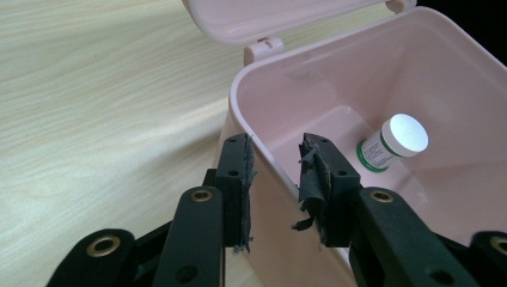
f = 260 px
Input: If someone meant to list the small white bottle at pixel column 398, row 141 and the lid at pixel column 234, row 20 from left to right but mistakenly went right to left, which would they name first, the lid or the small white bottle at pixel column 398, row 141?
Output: the small white bottle
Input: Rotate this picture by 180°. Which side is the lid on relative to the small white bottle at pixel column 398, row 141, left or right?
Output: right
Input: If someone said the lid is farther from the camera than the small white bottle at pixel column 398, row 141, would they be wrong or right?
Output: wrong
